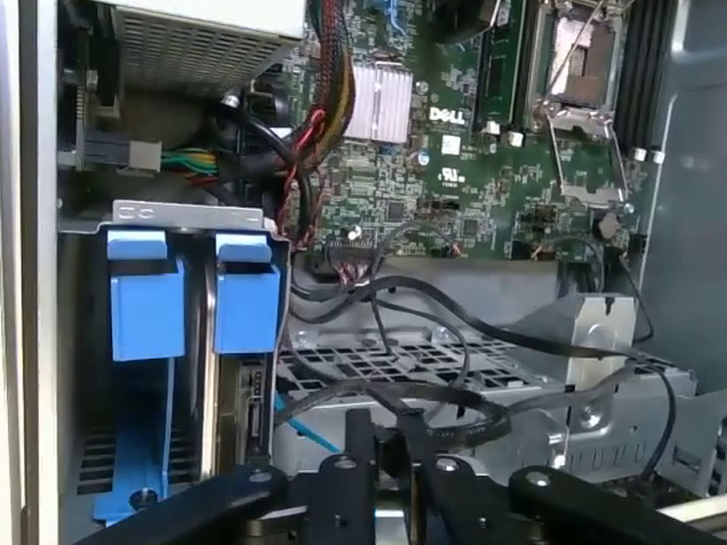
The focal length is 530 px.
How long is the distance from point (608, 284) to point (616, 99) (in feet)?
0.459

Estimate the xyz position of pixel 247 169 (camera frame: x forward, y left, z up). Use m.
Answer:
(0.244, 0.054, 0.048)

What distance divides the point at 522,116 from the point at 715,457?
9.78 inches

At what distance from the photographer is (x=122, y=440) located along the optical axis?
236 millimetres

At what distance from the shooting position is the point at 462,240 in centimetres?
36.1

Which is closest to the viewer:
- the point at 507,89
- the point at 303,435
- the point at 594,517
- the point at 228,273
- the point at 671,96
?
the point at 594,517

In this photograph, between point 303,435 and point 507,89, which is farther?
point 507,89

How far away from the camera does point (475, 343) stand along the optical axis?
0.366 metres

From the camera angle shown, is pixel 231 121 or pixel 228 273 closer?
pixel 228 273

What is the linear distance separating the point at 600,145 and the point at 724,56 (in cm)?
9.9

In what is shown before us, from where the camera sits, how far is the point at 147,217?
150 mm

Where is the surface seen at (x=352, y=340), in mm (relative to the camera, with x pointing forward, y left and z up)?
(347, 7, -45)

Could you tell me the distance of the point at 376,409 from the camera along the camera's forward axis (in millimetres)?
261

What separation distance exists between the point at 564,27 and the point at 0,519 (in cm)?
46.4

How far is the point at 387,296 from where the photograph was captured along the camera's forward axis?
357 millimetres

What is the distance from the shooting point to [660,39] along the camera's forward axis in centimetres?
39.5

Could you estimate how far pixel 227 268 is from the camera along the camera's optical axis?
16.5 centimetres

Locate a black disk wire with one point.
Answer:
[491,424]
